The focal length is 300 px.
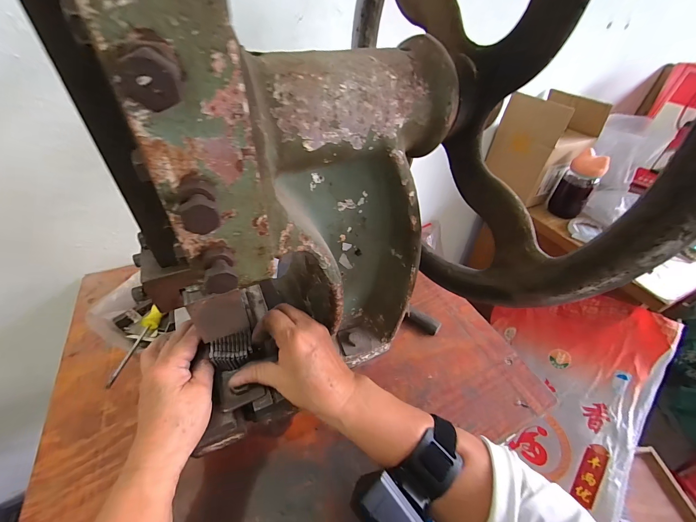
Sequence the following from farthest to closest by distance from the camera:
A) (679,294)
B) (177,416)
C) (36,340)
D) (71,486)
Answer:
(36,340), (679,294), (71,486), (177,416)

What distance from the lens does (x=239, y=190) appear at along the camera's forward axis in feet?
0.546

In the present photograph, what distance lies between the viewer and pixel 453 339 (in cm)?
46.2

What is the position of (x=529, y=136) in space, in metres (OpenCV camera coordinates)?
(0.409, -0.282, 0.679)

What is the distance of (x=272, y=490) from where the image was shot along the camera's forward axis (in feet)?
1.056

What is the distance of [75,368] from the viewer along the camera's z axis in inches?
15.95

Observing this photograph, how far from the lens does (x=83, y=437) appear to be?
35.3cm

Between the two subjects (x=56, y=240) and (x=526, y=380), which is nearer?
(x=526, y=380)

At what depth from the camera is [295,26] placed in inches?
17.46

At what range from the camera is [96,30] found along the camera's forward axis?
10.6cm

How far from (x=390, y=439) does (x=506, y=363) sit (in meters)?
0.266

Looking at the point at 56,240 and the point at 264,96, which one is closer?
the point at 264,96

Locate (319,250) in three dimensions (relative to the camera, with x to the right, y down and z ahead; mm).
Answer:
(-24, -9, 252)

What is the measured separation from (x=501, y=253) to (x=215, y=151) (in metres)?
0.258

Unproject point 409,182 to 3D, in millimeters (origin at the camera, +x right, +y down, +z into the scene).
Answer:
(57, -72, 276)

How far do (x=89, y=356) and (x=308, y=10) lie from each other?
22.96 inches

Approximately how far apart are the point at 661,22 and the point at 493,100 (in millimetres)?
821

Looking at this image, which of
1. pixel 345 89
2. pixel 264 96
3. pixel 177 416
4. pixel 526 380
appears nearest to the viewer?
pixel 264 96

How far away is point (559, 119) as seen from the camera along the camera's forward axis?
2.014 ft

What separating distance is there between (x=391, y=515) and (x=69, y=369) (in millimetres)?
445

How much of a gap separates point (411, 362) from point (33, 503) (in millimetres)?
437

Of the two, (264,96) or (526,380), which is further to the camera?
(526,380)

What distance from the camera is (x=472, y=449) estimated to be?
0.260 metres
